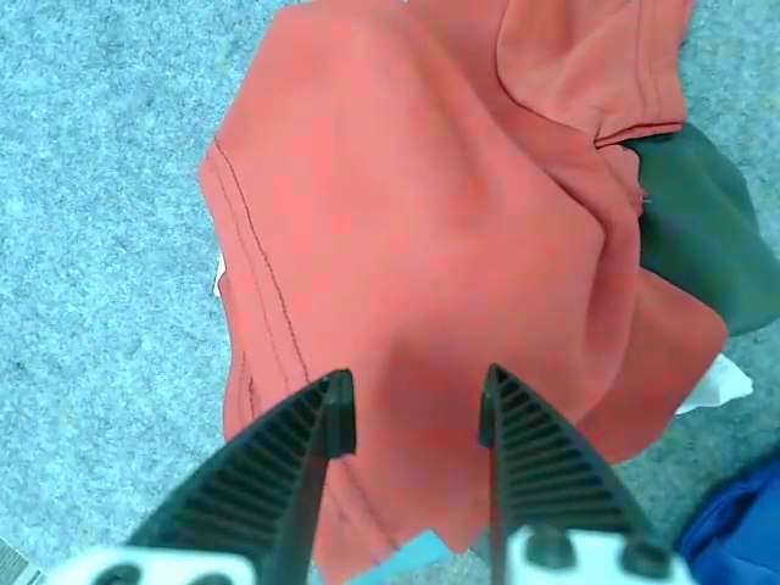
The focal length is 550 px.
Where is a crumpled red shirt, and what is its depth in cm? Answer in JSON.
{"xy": [414, 244], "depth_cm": 14.9}
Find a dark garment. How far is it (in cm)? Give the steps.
Pixel: (695, 233)
Edges: (656, 136), (741, 334)
Apparent size = sqrt((741 - 656)**2 + (334 - 136)**2) = 215 px
Physical size ~ 7.9 cm
Depth = focal length * physical size / apparent size = 550 * 7.9 / 215 = 20.2 cm
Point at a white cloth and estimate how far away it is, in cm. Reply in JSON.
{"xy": [720, 384], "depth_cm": 20.5}
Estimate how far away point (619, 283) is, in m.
0.158
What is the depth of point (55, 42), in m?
0.267
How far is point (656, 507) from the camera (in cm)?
26.7
